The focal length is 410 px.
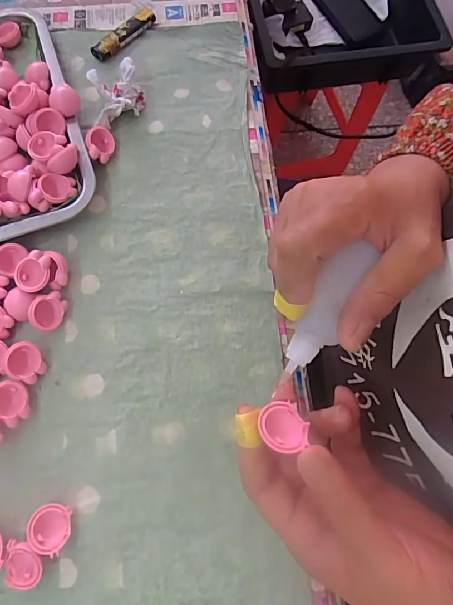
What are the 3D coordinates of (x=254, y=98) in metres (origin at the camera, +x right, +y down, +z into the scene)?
(0.027, -0.216, 0.414)

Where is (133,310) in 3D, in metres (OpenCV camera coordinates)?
(-0.082, 0.005, 0.347)

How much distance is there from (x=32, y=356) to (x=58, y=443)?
0.070 meters

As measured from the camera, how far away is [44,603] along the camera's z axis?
0.980 feet

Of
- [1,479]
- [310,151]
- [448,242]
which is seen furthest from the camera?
[310,151]

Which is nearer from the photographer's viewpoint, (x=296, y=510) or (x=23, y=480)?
(x=296, y=510)

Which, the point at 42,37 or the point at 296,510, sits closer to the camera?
the point at 296,510

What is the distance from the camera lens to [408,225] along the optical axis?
24.0cm

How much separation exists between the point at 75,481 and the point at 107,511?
32 mm

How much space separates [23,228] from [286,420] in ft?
0.840

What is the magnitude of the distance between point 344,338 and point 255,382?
0.412 ft

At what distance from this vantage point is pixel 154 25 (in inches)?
15.94

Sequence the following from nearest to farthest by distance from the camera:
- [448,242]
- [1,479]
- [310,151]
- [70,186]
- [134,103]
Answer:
[448,242] → [1,479] → [70,186] → [134,103] → [310,151]

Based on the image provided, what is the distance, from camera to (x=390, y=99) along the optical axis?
50.91 inches

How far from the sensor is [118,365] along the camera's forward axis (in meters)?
0.336

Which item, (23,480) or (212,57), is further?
(212,57)

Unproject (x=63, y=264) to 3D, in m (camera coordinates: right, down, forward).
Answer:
(-0.139, -0.032, 0.327)

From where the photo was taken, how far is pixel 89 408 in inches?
12.83

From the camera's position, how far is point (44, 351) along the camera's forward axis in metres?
0.328

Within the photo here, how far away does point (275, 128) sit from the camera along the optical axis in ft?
3.885

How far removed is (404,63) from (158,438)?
2.338 ft

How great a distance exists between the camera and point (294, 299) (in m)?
0.234

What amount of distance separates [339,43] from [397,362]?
0.705 meters
